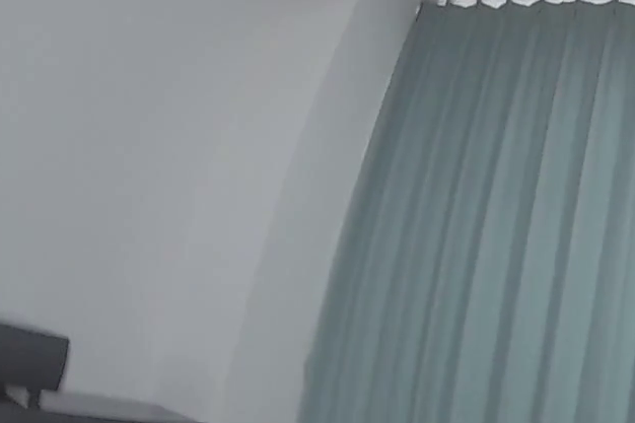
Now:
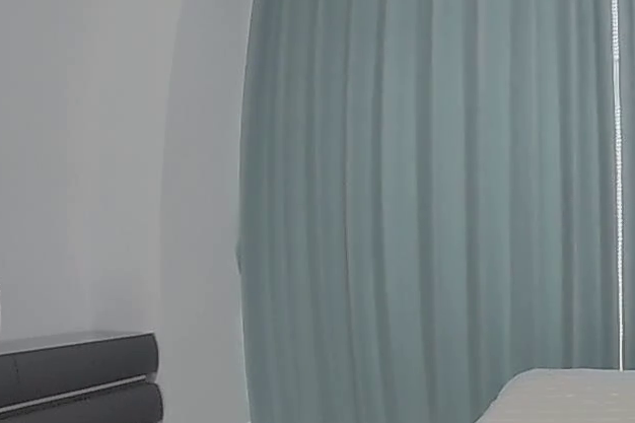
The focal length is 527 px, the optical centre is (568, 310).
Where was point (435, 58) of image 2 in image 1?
[533, 222]
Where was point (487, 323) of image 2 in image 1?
out of view
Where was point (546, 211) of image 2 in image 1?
[615, 392]
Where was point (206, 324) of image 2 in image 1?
out of view
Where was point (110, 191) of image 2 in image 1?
[201, 278]
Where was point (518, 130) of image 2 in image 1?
[601, 307]
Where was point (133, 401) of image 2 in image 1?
out of view
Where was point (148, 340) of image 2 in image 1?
out of view
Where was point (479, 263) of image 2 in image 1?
out of view
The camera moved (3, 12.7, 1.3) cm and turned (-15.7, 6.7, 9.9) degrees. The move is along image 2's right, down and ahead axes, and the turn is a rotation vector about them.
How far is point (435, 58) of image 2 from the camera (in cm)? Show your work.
Match in image 1: (533, 222)
Lens distortion: too large to triangulate
Estimated depth: about 198.1 cm
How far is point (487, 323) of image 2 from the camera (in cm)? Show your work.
Match in image 1: out of view, so can't triangulate
Estimated depth: about 203.8 cm
